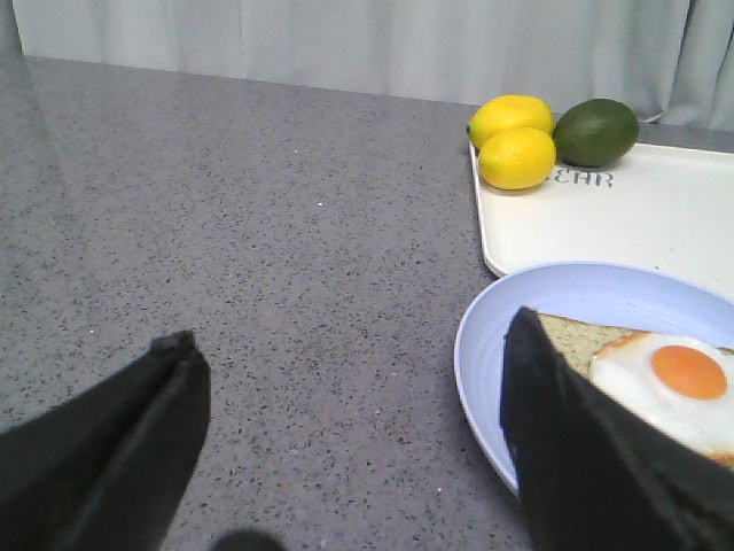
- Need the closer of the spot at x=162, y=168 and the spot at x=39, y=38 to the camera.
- The spot at x=162, y=168
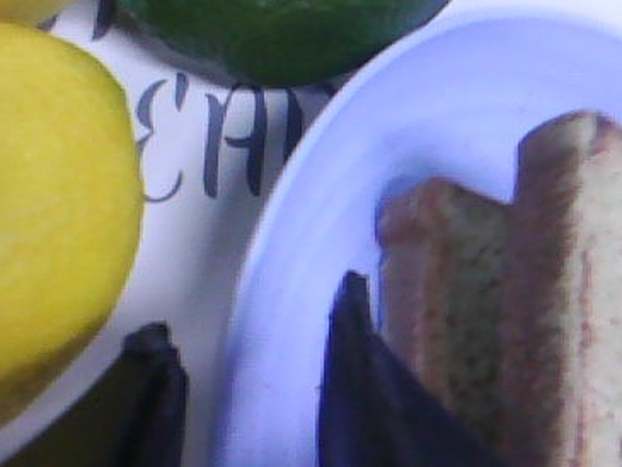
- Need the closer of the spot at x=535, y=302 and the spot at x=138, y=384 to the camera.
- The spot at x=138, y=384
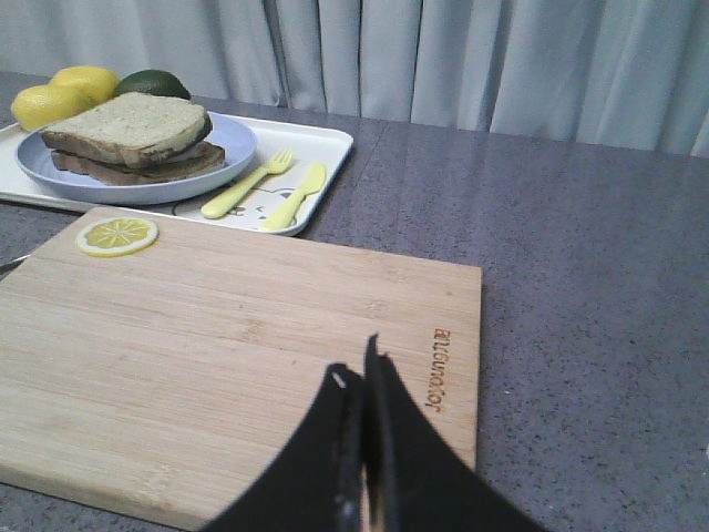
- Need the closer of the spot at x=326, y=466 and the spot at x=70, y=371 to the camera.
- The spot at x=326, y=466
